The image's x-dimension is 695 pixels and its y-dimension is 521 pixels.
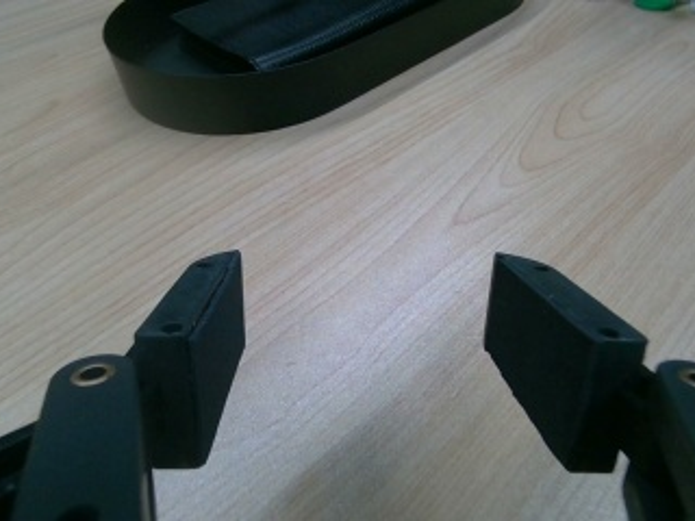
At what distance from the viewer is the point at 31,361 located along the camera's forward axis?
14.8 centimetres

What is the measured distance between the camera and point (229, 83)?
0.21 metres

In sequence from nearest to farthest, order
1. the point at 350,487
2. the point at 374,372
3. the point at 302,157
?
the point at 350,487 < the point at 374,372 < the point at 302,157

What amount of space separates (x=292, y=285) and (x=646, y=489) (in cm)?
12.1

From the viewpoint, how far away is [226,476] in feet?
0.41

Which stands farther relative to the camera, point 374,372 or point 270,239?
point 270,239

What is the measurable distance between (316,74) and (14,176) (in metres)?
0.15

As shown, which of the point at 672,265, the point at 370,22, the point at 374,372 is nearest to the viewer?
the point at 374,372

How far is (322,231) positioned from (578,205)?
10.1 cm

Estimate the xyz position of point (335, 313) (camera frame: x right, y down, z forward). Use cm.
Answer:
(-0.4, 1.8, 16.0)

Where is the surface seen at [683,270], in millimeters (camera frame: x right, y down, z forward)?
(115, 3, 168)

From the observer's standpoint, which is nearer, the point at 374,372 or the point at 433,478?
the point at 433,478

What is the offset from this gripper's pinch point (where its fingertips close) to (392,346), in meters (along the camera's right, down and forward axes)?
(0.011, 0.020, 0.037)

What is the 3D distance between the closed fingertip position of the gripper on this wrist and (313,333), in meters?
0.05

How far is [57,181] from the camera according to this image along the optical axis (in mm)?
211

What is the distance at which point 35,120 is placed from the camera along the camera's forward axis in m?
0.25

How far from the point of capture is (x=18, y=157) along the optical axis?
224mm

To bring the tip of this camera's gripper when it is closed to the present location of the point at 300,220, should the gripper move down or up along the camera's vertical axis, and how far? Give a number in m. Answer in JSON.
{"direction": "up", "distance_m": 0.024}

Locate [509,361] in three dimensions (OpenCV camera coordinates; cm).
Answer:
(3.1, 2.0, 9.3)

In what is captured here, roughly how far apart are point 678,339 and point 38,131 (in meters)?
0.29

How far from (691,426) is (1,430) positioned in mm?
165

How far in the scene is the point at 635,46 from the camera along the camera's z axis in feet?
0.89

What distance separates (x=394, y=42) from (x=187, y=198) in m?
0.13

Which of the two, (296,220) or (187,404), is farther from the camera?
(296,220)

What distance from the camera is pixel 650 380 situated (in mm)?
69

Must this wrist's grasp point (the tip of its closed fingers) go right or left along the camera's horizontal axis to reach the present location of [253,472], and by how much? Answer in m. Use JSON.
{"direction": "left", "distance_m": 0.029}

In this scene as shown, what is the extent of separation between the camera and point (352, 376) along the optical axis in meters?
0.14
